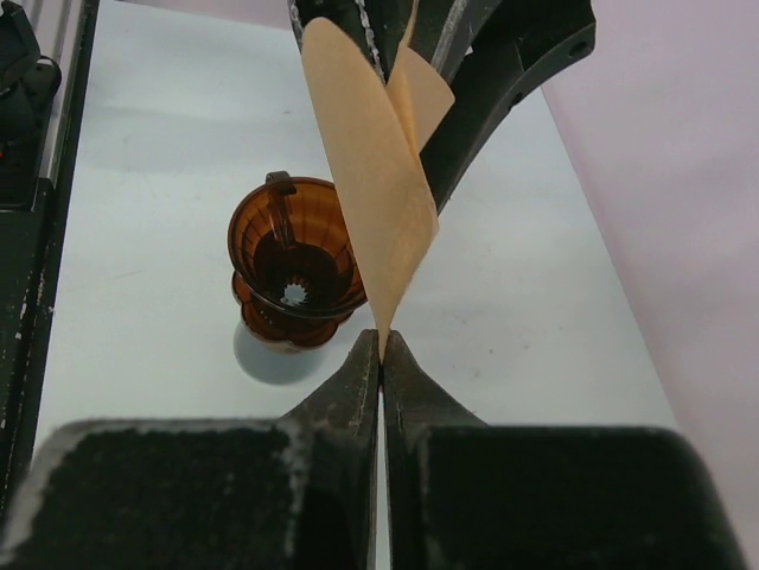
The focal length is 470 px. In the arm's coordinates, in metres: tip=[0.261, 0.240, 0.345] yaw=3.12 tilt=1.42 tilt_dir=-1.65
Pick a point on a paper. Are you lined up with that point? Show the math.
Paper: at (375, 130)
Going straight down, the gripper lands at: (381, 340)
Offset right in the image ~ -0.015 m
Offset up in the image ~ 0.050 m
Image right, in the arm's axes = (cos(yaw), sin(yaw)) = (cos(3.12), sin(3.12)) = (-1.000, 0.022)
Image up, in the arm's axes = (-sin(yaw), cos(yaw)) = (-0.022, -1.000)
Move = offset right * image right + offset up * image up = -0.015 * (-1.000, 0.022) + 0.050 * (-0.022, -1.000) = (0.014, -0.050) m
Goal = tip + move = (0.261, 0.240) + (0.014, -0.050) = (0.275, 0.190) m
Distance to move = sqrt(0.014**2 + (-0.050)**2) = 0.052 m
Lined up (within 0.02 m)? 0.052 >= 0.02, so no
